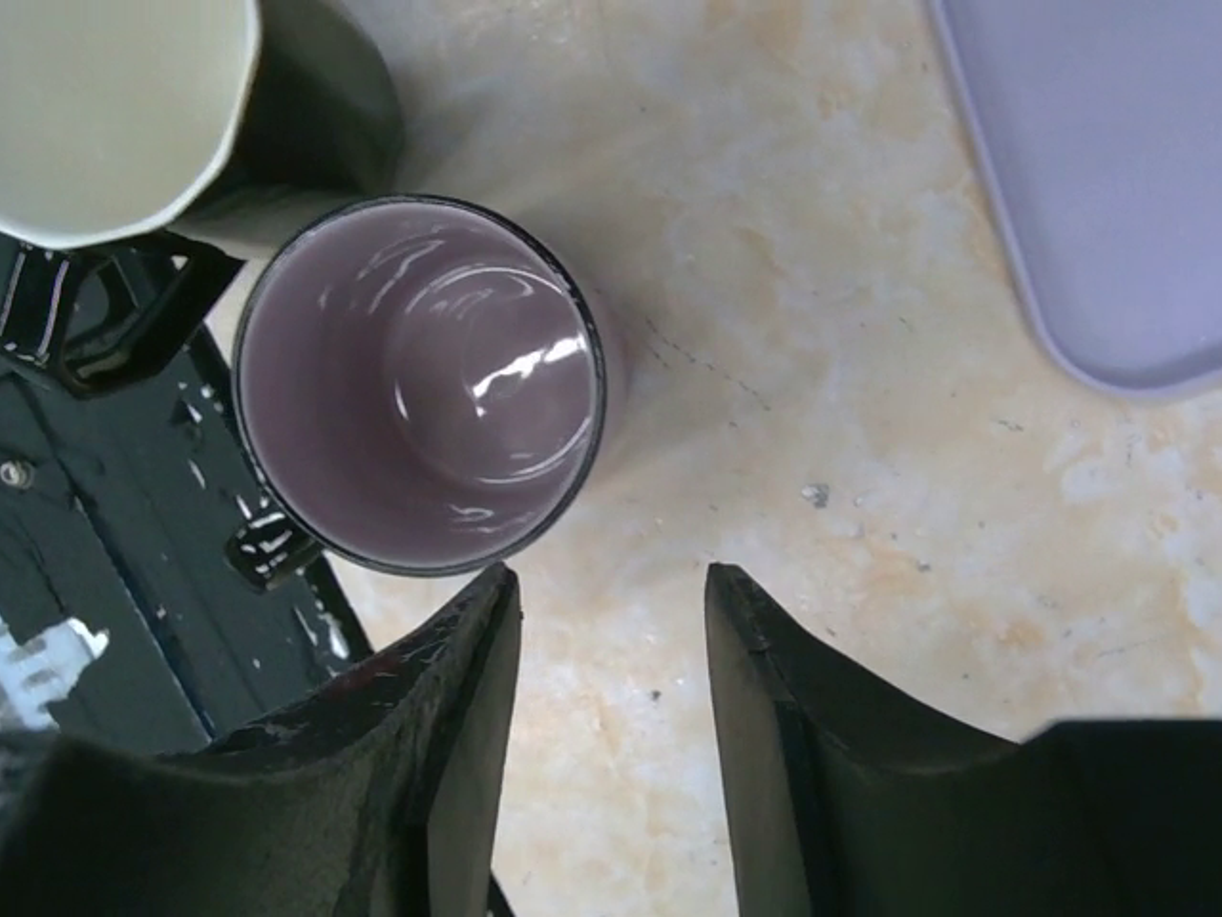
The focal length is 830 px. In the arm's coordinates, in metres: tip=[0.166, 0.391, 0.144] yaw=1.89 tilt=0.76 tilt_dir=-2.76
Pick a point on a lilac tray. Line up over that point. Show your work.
Lilac tray: at (1207, 132)
Where the gripper would land: (646, 481)
Error right in the image: about 0.169 m
Error up in the image: about 0.110 m
Image right, in the arm's axes = (cos(yaw), sin(yaw)) = (cos(1.89), sin(1.89)) = (-0.314, 0.949)
Image up, in the arm's axes = (-sin(yaw), cos(yaw)) = (-0.949, -0.314)
Move = error right * image right + error up * image up = 0.169 * (-0.314, 0.949) + 0.110 * (-0.949, -0.314) = (-0.157, 0.126) m
Goal = tip + move = (0.166, 0.391) + (-0.157, 0.126) = (0.009, 0.517) m
Distance to move = sqrt((-0.157)^2 + 0.126^2) = 0.201 m
Lined up before moving (within 0.02 m)? 0.201 >= 0.02, so no
